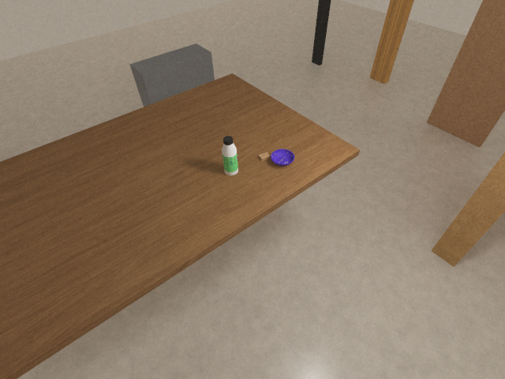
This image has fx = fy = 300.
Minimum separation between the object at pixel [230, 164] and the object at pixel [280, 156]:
116 millimetres
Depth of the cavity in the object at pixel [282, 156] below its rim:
20 millimetres
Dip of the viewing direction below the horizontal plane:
47°
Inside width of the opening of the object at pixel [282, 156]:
75 millimetres
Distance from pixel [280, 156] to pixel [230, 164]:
193 millimetres
